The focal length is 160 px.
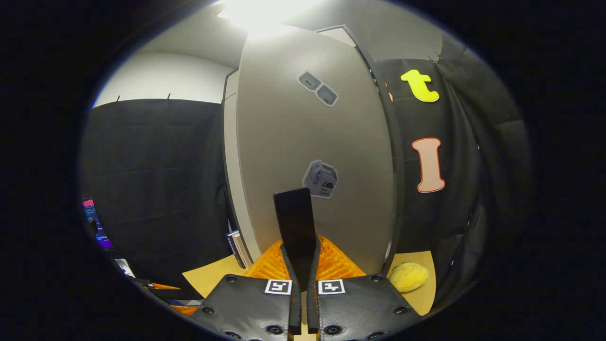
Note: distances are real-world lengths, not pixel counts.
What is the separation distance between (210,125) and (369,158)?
92.3cm

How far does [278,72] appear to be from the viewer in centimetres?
13.6

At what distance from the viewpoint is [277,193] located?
119mm

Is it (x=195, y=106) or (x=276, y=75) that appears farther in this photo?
(x=195, y=106)

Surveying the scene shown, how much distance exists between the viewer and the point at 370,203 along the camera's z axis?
0.202 metres

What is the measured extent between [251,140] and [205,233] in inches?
37.04

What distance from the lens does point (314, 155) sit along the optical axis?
159 mm

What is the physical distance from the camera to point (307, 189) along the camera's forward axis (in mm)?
130

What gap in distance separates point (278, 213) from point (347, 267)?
72mm

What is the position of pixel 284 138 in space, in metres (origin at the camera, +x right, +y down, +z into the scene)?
(-0.019, -0.039, 0.142)

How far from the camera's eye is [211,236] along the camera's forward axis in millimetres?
751

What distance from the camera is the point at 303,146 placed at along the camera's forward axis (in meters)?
0.152

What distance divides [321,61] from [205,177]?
87.0 cm

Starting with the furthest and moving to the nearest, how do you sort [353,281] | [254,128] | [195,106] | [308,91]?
1. [195,106]
2. [308,91]
3. [254,128]
4. [353,281]

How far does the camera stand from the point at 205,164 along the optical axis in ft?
2.478

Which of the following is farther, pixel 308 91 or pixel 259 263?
pixel 308 91

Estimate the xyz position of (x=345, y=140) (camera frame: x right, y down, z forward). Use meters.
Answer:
(0.052, -0.047, 0.179)

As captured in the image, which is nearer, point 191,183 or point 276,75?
point 276,75

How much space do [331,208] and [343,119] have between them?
12.5 cm

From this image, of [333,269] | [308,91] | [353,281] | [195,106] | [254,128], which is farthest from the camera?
[195,106]

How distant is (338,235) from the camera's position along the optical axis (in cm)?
17.5

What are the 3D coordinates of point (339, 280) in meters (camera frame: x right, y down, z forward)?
(0.020, 0.069, 0.064)

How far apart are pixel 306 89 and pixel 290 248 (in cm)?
19.0
